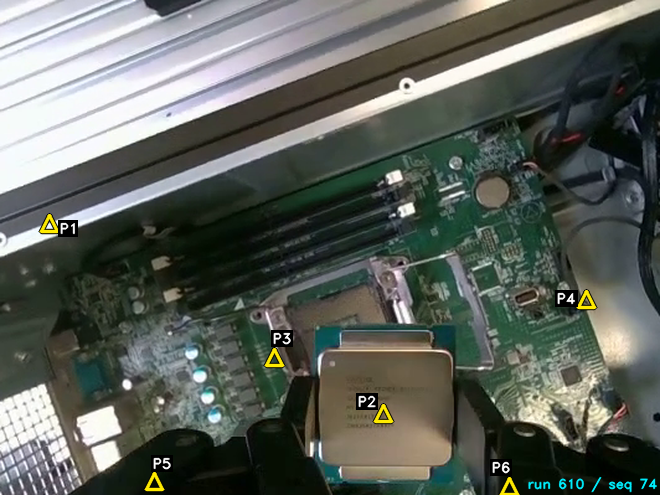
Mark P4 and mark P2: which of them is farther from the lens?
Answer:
mark P4
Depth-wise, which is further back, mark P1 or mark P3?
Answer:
mark P3
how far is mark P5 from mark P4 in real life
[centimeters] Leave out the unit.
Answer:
29.0
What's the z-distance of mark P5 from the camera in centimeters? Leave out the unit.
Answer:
8.6
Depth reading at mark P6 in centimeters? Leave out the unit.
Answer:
7.9
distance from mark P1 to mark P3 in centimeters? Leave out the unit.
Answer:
17.4
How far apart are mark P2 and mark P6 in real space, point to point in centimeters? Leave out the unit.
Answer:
5.9
